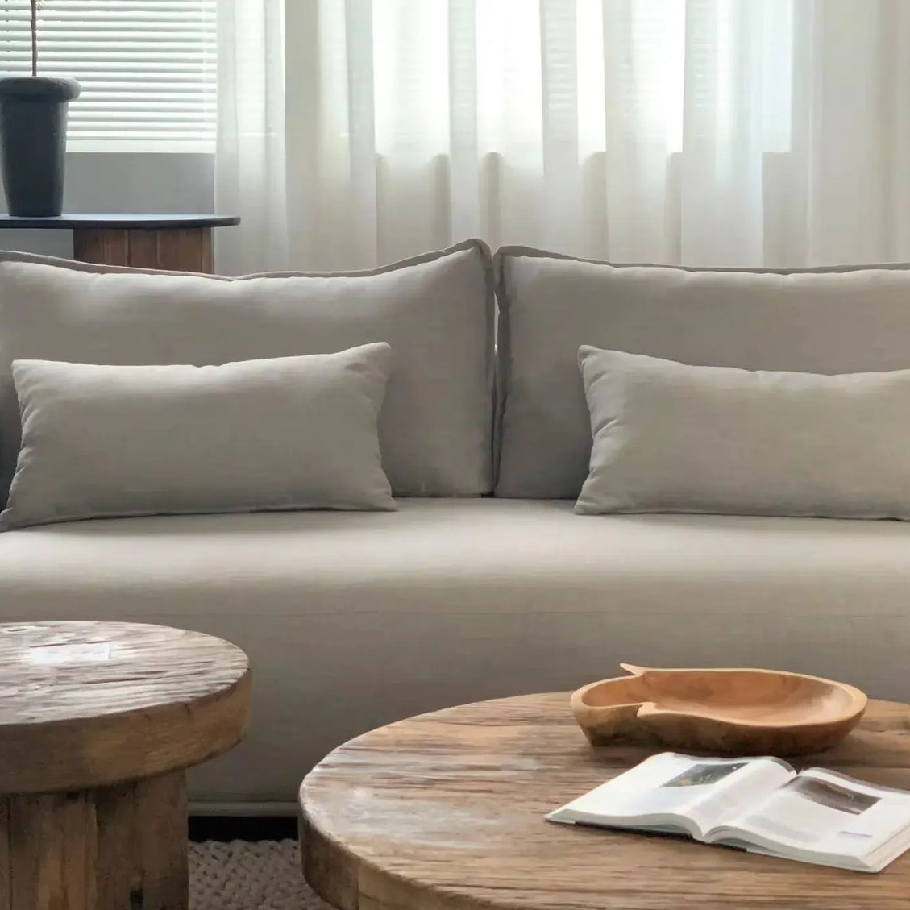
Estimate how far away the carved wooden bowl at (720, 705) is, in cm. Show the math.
Edge pixels: (571, 705), (861, 718)
Actual size ~ 30.3 cm
Apparent size = sqrt((861 - 571)**2 + (718 - 705)**2) = 290 px
Focal length ~ 1700 px
Depth = focal length * actual size / apparent size = 1700 * 30.3 / 290 = 177.6 cm
